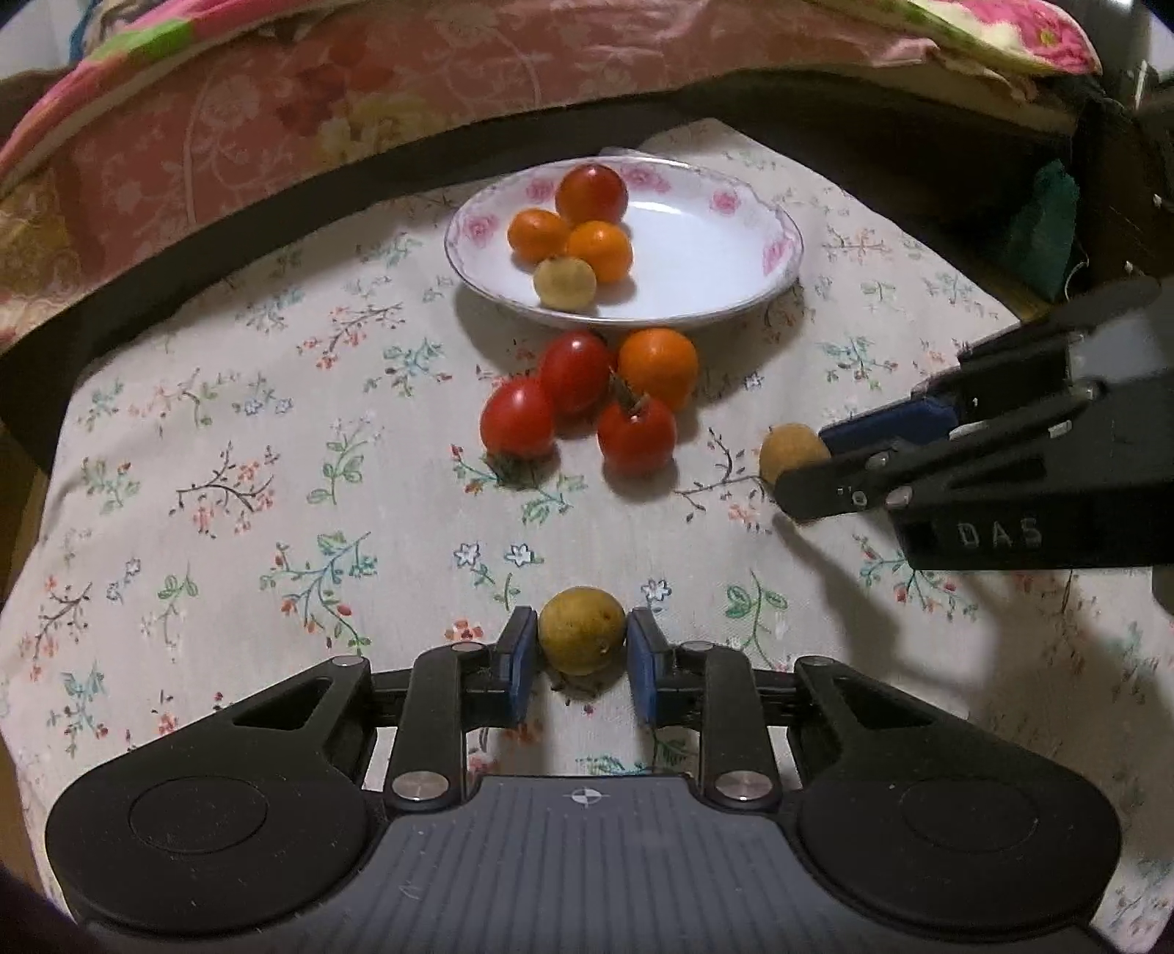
how far is the floral cloth seen at x=275, y=492 from the white flowered plate seen at x=711, y=249 in real life

About 9.9 inches

Any idea how wide the tomato seen at x=519, y=415 is?

About 1.0 inches

Which object lies further away from the lens, the white flowered plate or the floral cloth seen at x=275, y=492?

The white flowered plate

what depth is the tomato seen at x=519, y=415 at

About 7.6 inches

I'm wondering how far the orange seen at x=601, y=243 is from the tomato seen at x=519, y=415.

About 4.3 inches

